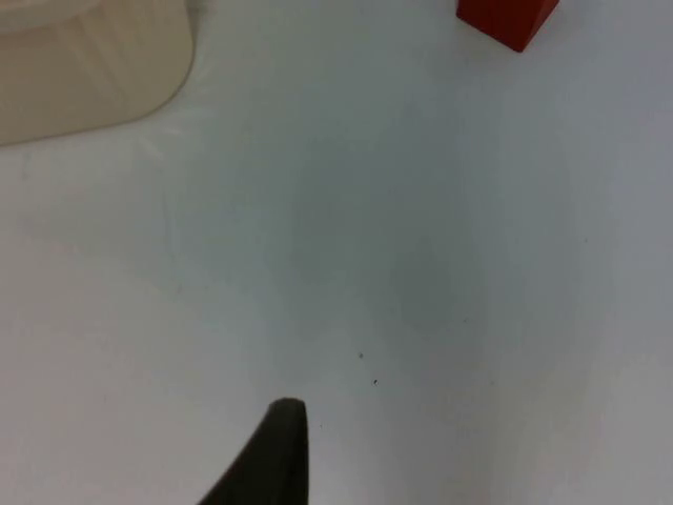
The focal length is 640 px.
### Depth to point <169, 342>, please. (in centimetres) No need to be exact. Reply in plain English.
In this image, the depth of point <169, 342> is roughly 37 centimeters.

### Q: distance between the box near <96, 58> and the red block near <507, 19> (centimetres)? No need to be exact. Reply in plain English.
The real-world distance between the box near <96, 58> and the red block near <507, 19> is approximately 24 centimeters.

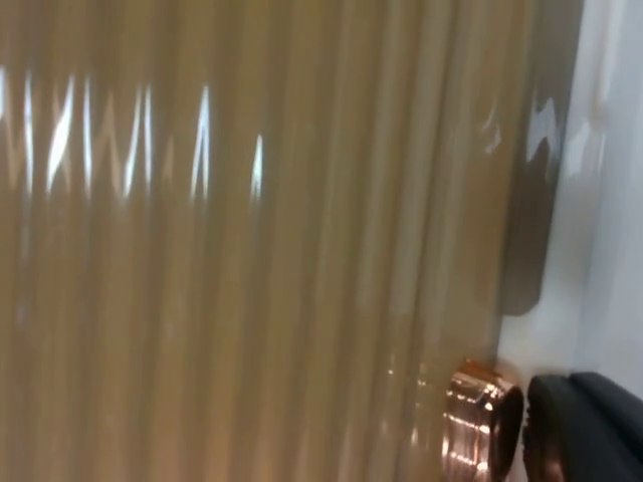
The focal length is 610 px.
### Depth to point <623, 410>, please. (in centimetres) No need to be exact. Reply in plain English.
In this image, the depth of point <623, 410> is roughly 10 centimeters.

